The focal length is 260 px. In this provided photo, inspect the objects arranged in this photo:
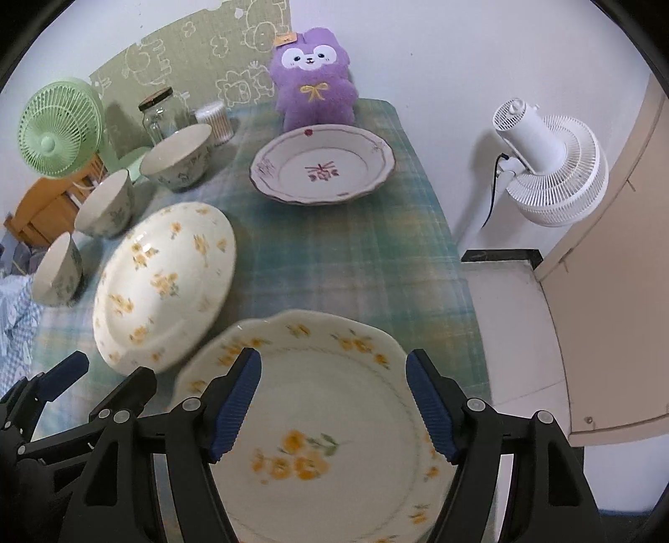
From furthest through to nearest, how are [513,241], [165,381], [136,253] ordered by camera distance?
[513,241] → [136,253] → [165,381]

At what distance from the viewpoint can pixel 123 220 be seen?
28.5cm

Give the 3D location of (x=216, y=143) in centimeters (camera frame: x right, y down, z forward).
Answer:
(-21.0, -25.8, 38.1)

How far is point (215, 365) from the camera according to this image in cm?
17.8

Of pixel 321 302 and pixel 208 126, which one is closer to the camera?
pixel 321 302

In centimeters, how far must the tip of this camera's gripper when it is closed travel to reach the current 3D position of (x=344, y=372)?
7.5

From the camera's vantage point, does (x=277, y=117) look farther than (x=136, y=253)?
Yes

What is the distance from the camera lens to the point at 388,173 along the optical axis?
261 millimetres

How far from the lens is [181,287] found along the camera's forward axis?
239mm

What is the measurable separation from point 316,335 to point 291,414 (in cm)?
6.9

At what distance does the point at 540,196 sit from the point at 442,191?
34.4 centimetres

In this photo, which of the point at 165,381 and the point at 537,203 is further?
the point at 537,203

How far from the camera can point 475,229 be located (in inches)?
23.44

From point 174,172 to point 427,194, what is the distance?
326 millimetres

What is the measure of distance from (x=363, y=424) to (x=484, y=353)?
0.396 ft

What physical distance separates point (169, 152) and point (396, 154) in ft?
1.161

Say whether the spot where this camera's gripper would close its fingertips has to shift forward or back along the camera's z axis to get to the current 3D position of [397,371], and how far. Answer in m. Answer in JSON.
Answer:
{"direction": "forward", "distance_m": 0.047}

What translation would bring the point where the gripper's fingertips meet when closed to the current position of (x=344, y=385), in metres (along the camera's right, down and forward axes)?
(0.008, 0.043, 0.065)

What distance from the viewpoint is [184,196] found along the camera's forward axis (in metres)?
0.323

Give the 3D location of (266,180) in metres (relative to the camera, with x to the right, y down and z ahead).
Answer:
(-0.078, -0.123, 0.277)

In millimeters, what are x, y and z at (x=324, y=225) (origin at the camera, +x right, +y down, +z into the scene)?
(-9, -65, 271)

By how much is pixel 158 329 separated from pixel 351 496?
0.236m

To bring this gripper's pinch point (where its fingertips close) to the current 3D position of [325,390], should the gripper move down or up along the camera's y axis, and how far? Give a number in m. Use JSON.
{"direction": "down", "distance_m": 0.047}

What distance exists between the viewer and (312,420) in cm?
18.2

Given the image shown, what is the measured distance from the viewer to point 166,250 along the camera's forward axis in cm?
26.2

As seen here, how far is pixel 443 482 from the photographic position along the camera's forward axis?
0.441 ft

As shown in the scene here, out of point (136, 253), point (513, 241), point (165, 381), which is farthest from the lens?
point (513, 241)
